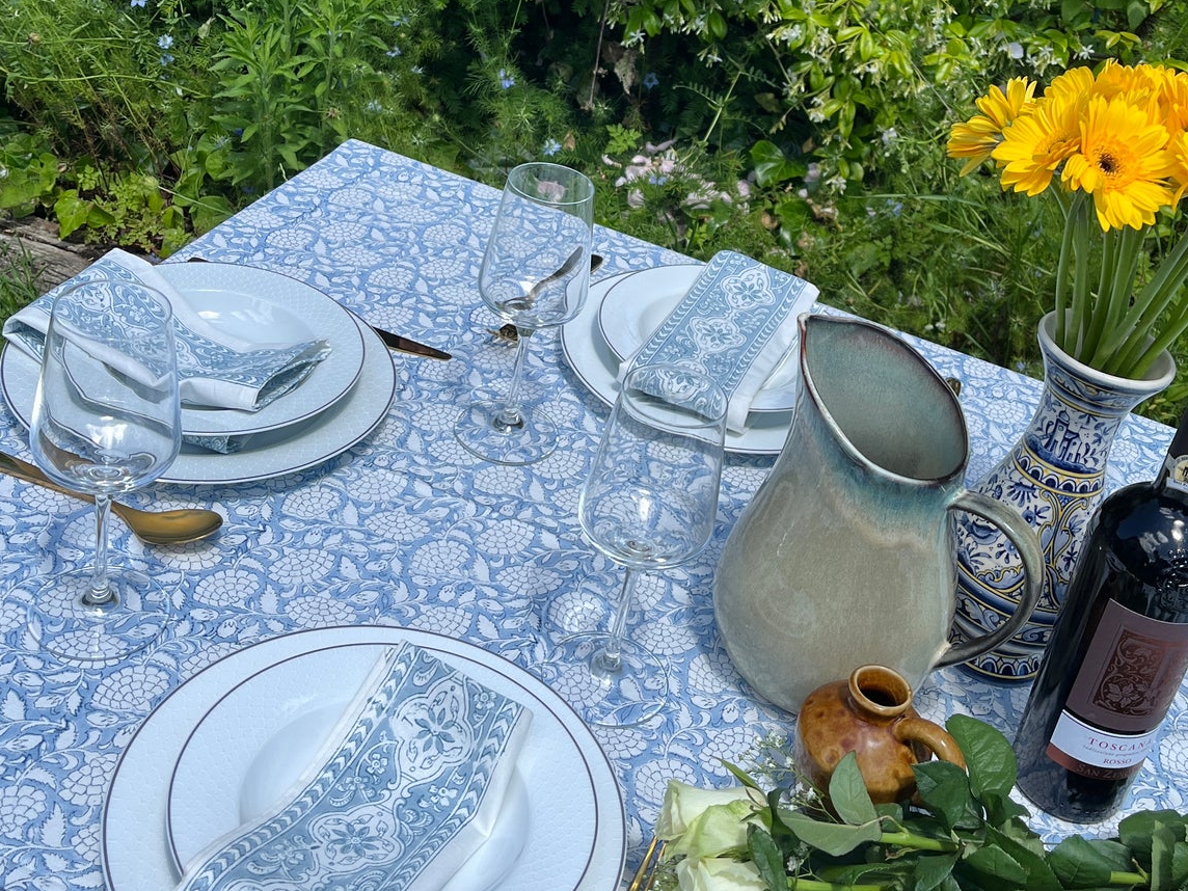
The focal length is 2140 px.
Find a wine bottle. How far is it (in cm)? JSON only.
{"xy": [1132, 613], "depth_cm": 116.4}
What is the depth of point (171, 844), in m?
1.092
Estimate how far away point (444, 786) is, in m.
1.142
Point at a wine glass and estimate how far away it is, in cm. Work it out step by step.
Location: (104, 455)
Opposite edges: (91, 270), (96, 663)
Apparent size = √((96 − 91)² + (663 − 270)²) = 393 px
Real size ≈ 22.9 cm
Depth = focal length × real size / apparent size = 2140 × 22.9 / 393 = 124.7 cm
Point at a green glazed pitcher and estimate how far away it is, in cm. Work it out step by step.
Location: (860, 524)
Opposite edges: (795, 712), (900, 341)
Apparent size = √((900 − 795)² + (712 − 341)²) = 386 px
Real size ≈ 22.2 cm
Depth = focal length × real size / apparent size = 2140 × 22.2 / 386 = 123.1 cm
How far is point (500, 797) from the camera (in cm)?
114.5
